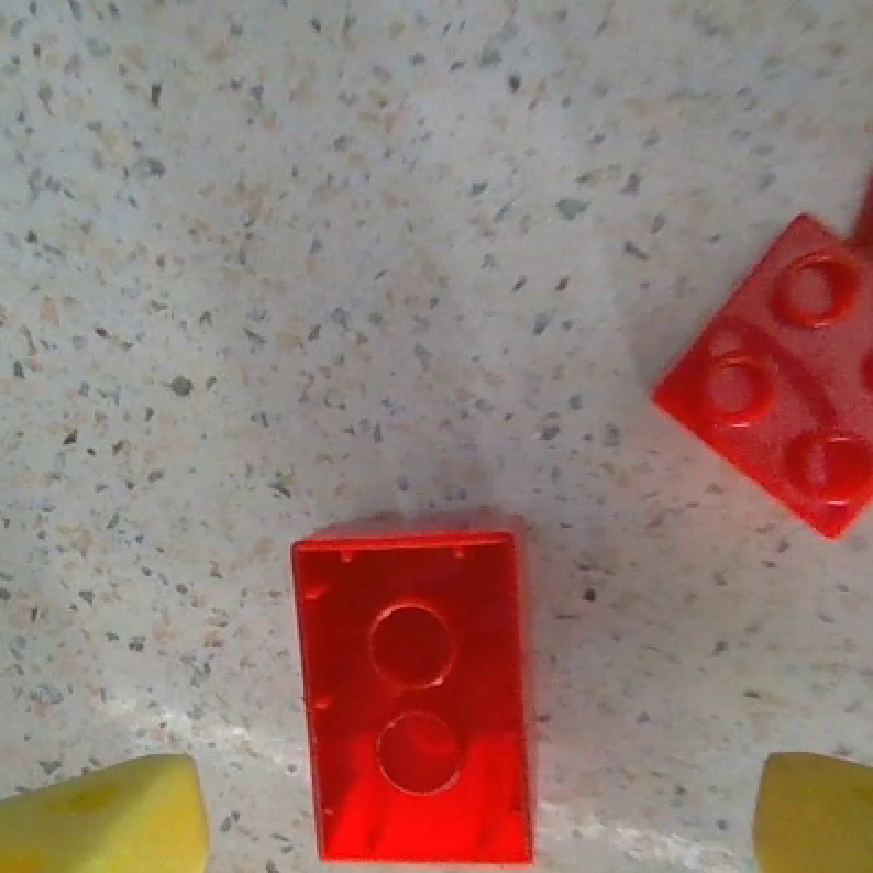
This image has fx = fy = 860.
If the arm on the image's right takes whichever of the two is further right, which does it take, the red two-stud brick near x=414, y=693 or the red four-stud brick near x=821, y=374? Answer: the red four-stud brick
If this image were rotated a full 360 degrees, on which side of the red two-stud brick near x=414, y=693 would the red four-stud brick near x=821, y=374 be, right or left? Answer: right
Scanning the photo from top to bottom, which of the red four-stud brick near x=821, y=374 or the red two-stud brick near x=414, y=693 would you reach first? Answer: the red four-stud brick
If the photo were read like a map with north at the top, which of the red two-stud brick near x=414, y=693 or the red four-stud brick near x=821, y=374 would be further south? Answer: the red two-stud brick
